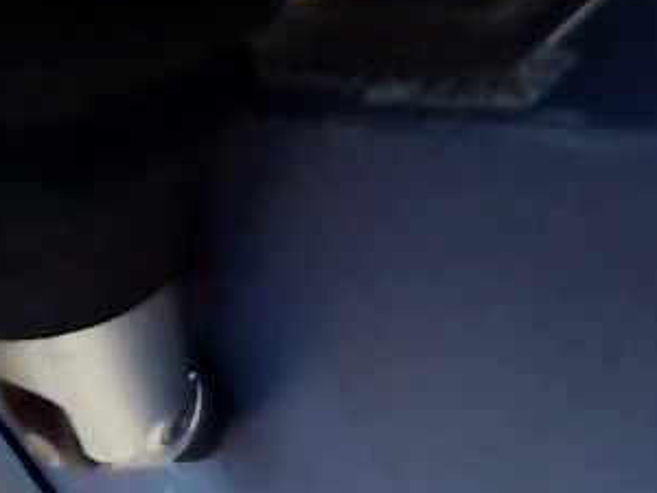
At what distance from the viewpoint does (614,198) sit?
0.047 metres

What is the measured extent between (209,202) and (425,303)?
2.7 cm

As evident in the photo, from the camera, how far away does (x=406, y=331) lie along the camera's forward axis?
66 millimetres

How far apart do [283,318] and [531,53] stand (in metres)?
0.038

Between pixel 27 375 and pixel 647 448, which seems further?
pixel 27 375

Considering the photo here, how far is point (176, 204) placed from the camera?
7.2 centimetres

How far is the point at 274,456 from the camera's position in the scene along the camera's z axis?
95mm

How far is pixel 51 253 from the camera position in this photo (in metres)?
0.067

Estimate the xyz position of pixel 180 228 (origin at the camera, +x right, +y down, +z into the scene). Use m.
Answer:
(-0.016, -0.002, 0.075)

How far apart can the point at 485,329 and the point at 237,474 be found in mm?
61

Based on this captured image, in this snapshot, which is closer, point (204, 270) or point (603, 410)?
point (603, 410)

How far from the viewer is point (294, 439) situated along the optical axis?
3.49 inches

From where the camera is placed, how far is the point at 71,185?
2.48 inches

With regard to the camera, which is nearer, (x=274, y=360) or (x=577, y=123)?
(x=577, y=123)

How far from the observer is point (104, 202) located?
0.216 ft

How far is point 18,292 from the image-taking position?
0.228 feet

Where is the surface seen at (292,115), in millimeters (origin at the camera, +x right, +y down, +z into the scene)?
(-3, -12, 63)

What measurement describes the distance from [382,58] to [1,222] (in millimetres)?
37

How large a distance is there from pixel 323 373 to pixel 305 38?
0.117ft

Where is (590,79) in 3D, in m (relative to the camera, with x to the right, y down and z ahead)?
(0.019, -0.012, 0.051)
